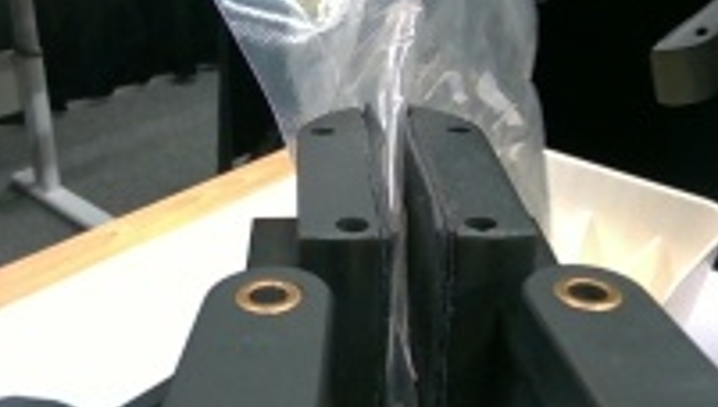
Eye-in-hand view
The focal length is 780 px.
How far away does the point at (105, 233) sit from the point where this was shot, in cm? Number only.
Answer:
60.6
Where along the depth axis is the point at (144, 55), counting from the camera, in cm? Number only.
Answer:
266.3
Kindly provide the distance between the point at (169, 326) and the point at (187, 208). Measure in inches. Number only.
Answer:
6.8
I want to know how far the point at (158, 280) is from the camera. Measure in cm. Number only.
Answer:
54.0
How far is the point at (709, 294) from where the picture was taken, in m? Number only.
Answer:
0.567
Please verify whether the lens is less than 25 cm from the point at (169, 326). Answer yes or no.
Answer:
no
